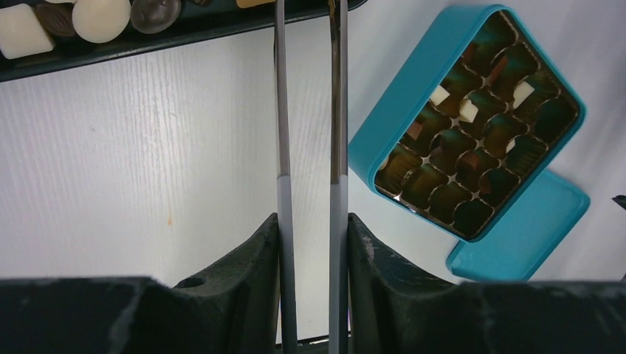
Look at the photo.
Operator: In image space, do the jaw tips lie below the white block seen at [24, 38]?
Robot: Yes.
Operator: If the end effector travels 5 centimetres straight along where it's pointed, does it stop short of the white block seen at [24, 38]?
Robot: Yes
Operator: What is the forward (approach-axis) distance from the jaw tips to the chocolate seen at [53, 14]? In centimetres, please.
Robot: Roughly 13 centimetres.
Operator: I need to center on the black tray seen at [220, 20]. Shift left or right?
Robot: Left, no doubt.
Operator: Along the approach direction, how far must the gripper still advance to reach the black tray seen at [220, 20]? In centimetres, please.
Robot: About 15 centimetres.
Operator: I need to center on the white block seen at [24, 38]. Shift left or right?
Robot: It's left for the white block seen at [24, 38].
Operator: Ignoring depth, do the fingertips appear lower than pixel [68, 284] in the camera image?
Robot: No.
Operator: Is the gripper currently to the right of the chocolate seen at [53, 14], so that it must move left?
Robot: Yes
